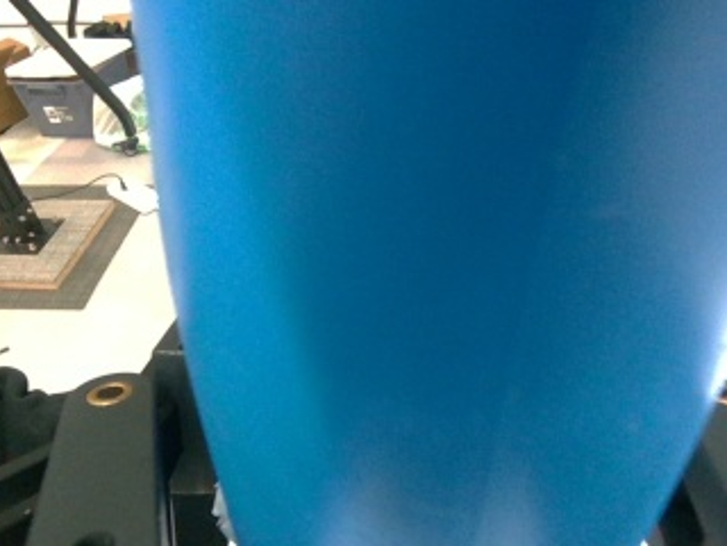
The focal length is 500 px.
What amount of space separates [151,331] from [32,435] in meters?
0.912

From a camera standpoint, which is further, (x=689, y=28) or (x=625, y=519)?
(x=625, y=519)

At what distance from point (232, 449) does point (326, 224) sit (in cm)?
3.8

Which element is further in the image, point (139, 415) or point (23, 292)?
point (23, 292)

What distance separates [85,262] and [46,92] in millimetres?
947

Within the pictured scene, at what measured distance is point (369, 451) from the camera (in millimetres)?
56

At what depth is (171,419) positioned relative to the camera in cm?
8.2

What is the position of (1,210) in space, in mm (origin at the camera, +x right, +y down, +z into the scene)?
(-1047, -181, 1364)

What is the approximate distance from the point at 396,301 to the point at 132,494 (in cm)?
4.3

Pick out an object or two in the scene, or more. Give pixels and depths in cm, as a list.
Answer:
- blue bottle (448, 262): 4.4 cm

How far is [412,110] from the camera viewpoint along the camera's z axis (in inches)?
1.51

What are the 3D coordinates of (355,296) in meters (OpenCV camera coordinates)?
(-0.001, 0.002, 0.046)

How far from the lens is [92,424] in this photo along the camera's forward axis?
0.236 ft

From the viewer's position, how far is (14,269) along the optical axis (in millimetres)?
1383

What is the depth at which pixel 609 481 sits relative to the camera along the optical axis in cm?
6.1

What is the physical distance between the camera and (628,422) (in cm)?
5.6

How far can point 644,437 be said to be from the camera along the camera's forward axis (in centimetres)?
5.9

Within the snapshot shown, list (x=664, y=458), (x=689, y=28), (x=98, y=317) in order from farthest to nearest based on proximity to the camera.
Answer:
(x=98, y=317) > (x=664, y=458) > (x=689, y=28)
